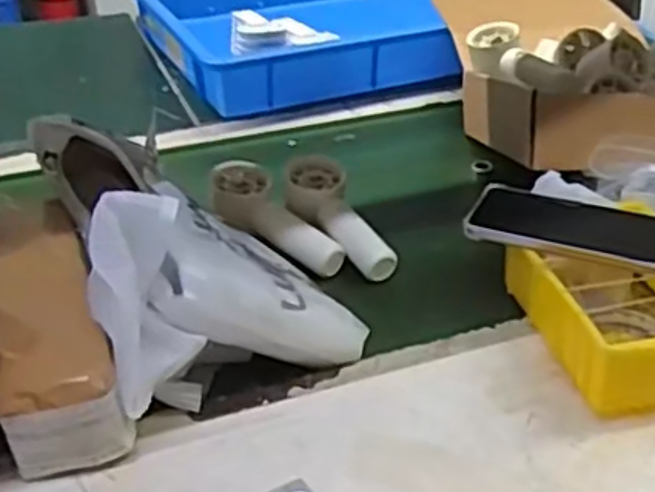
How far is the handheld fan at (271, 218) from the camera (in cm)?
81.2
